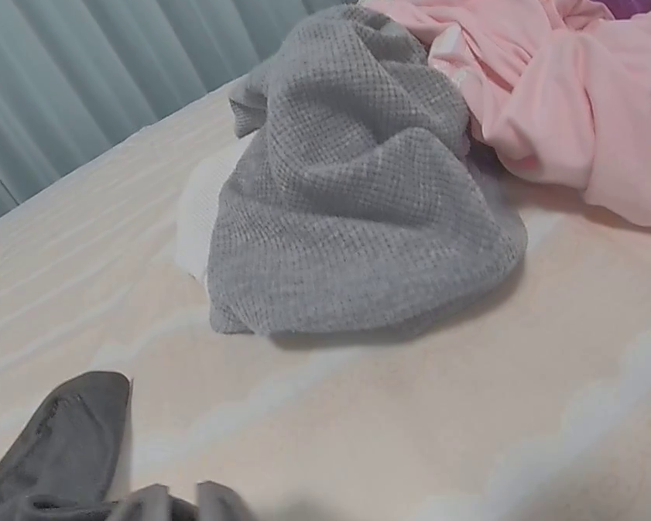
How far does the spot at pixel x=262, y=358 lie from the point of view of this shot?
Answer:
17.2 cm
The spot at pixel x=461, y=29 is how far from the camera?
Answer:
20.4 cm
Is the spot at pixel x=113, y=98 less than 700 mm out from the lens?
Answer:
No
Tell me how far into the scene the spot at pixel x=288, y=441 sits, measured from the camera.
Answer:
13.6 cm
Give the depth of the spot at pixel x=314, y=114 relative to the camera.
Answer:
17.1 cm
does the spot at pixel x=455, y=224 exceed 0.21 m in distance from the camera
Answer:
No
